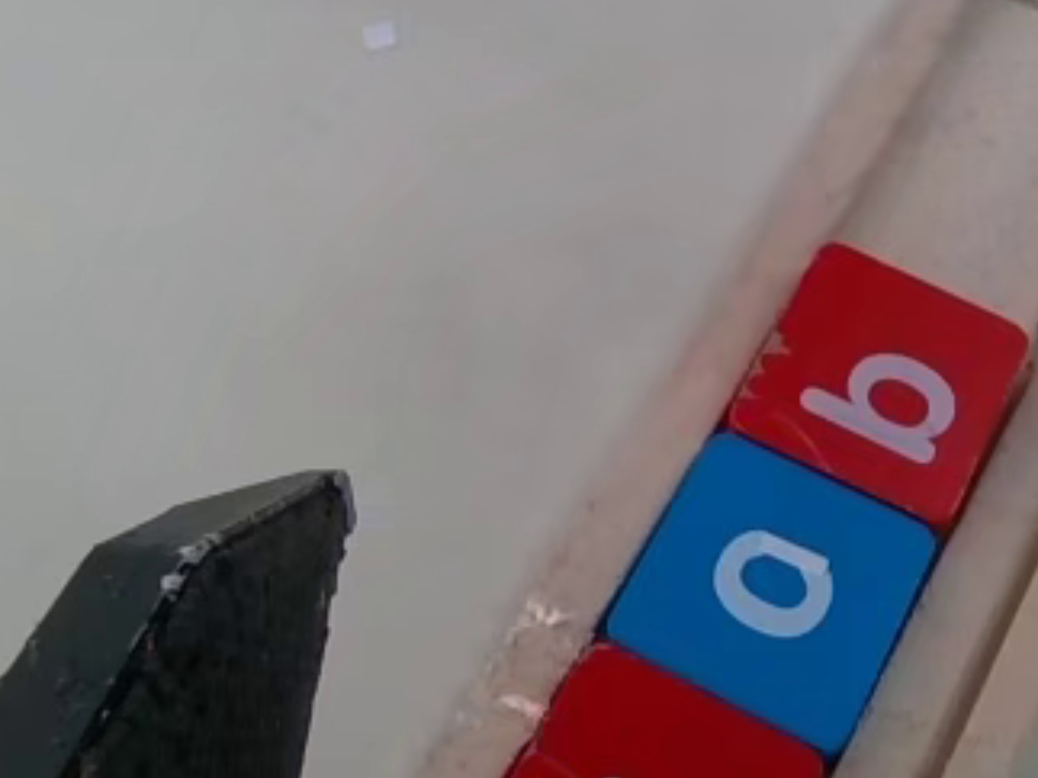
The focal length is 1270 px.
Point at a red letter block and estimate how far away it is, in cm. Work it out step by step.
Location: (882, 380)
Opposite edges: (776, 329), (995, 437)
Size in pixels = √((995 - 776)² + (437 - 329)²) = 244 px
Physical size ≈ 3.1 cm
Distance from the camera = focal length × physical size / size in pixels = 1270 × 3.1 / 244 = 16.1 cm
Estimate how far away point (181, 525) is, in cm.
8.3
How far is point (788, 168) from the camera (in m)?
0.181
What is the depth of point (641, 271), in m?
0.172
